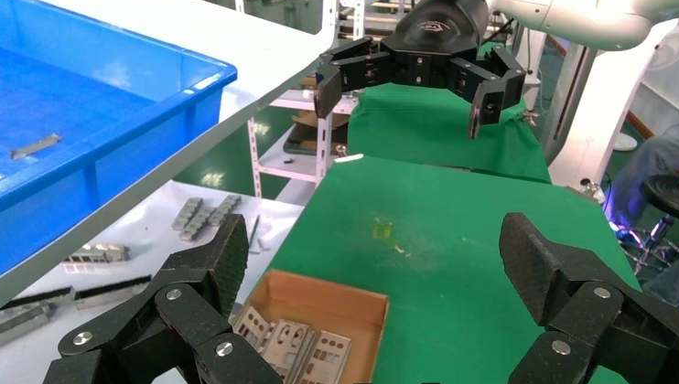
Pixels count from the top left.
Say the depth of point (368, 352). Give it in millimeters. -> 522
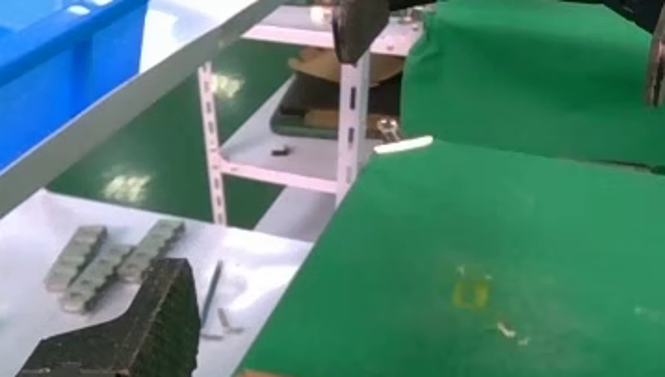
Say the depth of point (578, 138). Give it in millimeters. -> 1433
